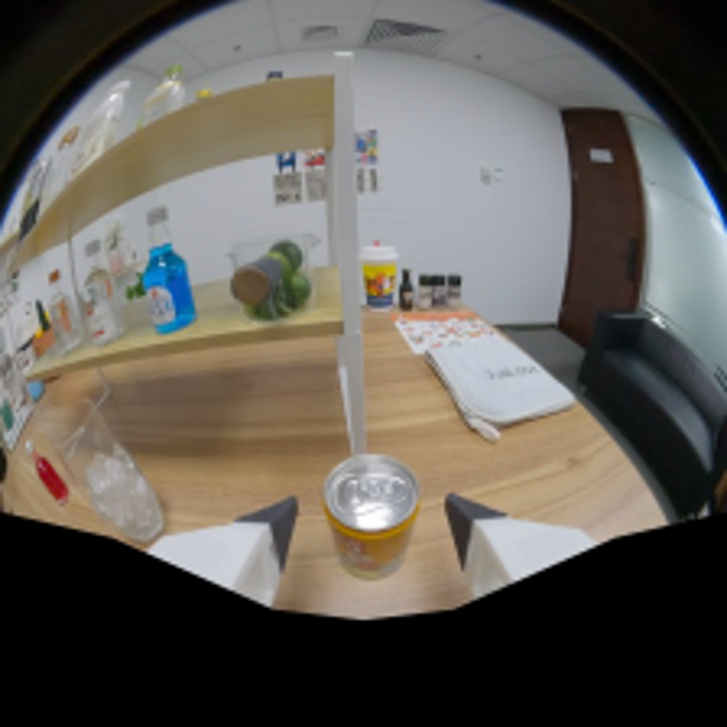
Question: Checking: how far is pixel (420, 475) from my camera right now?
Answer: approx. 26.0cm

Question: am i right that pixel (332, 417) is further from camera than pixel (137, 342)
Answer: yes

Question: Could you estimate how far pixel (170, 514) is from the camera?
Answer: approx. 20.2cm

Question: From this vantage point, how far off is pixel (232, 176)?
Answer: approx. 144.1cm

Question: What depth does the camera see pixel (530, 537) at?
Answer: approx. 6.9cm

